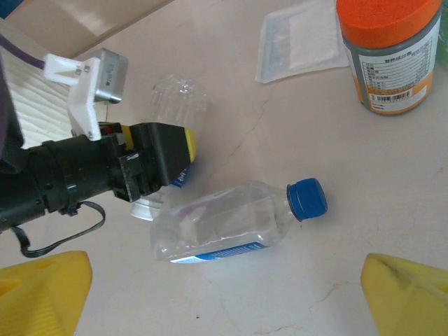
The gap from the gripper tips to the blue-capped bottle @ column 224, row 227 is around 135 millimetres.
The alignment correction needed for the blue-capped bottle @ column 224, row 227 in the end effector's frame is 1 millimetre to the left and 74 millimetres down.
